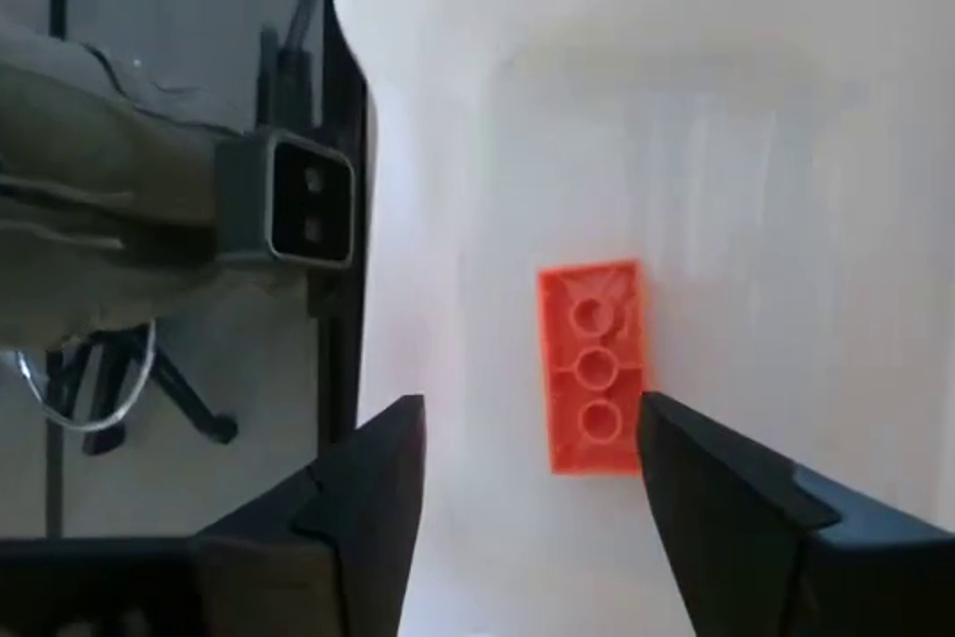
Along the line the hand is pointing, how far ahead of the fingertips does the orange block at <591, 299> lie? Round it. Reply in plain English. Along the tool axis, the orange block at <591, 299> sits beyond the tool tip by 0.06 meters.
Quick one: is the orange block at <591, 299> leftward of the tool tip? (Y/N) N
